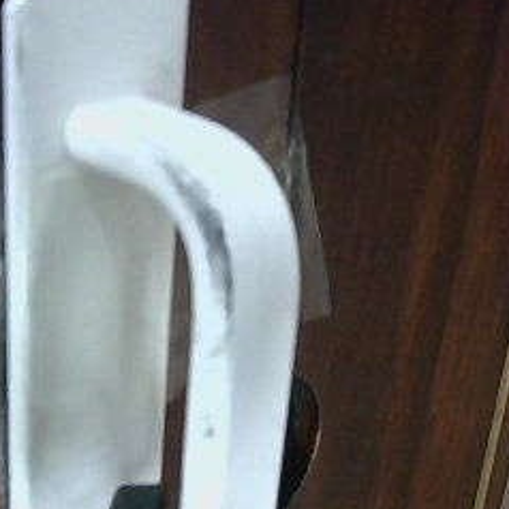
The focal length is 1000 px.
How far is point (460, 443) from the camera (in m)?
0.265
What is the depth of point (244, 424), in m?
0.125
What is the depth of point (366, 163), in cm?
19.0
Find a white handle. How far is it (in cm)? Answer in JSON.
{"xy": [110, 165], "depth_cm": 12.5}
